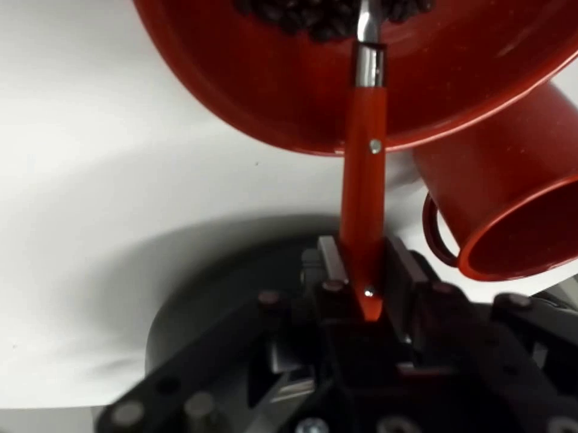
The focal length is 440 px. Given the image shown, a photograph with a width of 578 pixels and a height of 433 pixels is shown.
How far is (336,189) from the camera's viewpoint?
278mm

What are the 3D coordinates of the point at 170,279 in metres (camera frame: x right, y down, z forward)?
(-0.086, 0.046, 0.316)

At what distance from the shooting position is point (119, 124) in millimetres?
206

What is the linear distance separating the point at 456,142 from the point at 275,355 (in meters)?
0.154

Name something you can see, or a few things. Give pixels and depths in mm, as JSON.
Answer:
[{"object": "spoon", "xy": [365, 180], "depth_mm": 151}, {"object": "red bowl", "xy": [265, 108], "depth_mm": 163}]

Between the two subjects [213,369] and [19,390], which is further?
[19,390]

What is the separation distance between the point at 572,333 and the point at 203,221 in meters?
0.206

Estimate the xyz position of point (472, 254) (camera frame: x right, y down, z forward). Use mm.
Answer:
(98, 20, 238)

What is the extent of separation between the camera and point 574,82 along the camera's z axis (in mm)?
251

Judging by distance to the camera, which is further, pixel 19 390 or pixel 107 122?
pixel 19 390

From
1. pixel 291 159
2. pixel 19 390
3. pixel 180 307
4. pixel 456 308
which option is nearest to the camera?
pixel 456 308

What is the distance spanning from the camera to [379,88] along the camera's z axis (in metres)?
0.150

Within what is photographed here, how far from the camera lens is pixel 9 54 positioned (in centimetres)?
17.1

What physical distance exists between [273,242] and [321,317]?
19.1 cm

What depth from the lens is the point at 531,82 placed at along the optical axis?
0.166 metres

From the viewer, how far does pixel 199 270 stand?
31.4cm

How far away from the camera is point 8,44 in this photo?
168 mm

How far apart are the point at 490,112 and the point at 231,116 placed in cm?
10.0
